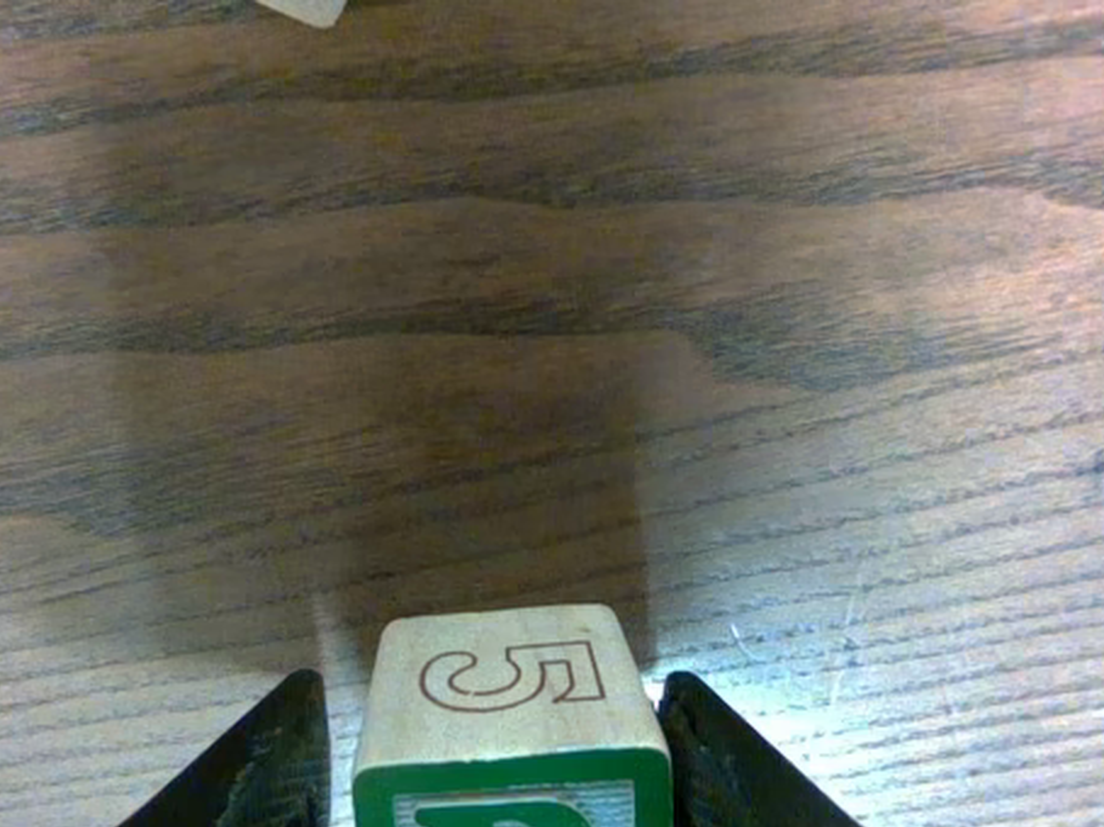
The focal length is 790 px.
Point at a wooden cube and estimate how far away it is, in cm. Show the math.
Pixel: (514, 750)
Opposite edges: (361, 740), (662, 740)
Apparent size = 662 - 361 = 301 px
True size ≈ 2.9 cm
Depth = focal length · true size / apparent size = 790 · 2.9 / 301 = 7.6 cm
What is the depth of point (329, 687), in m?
0.103
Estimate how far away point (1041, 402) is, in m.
0.096
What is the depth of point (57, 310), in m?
0.091
